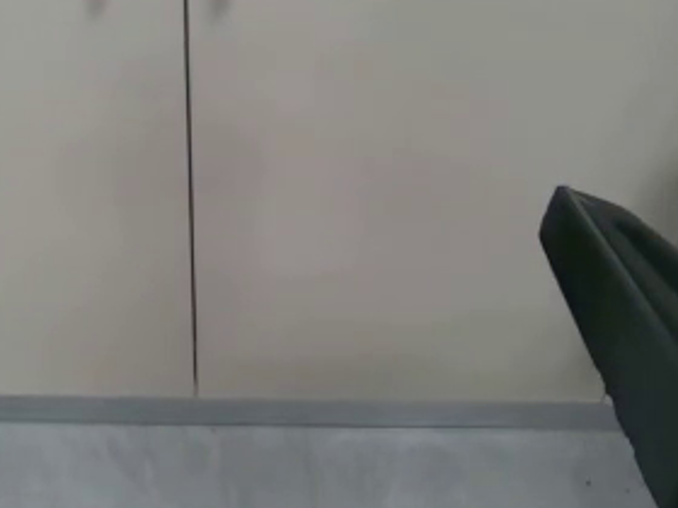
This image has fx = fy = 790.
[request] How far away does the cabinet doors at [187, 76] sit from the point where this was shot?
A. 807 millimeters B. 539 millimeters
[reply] B. 539 millimeters
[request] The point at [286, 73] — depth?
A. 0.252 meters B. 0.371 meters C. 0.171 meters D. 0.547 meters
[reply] D. 0.547 meters
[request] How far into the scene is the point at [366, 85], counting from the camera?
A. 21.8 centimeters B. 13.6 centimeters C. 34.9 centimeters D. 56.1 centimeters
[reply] D. 56.1 centimeters
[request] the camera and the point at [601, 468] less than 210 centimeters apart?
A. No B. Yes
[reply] B. Yes
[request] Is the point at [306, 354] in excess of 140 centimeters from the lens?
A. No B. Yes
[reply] A. No
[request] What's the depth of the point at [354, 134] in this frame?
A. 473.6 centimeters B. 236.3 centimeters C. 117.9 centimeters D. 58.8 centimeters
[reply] D. 58.8 centimeters
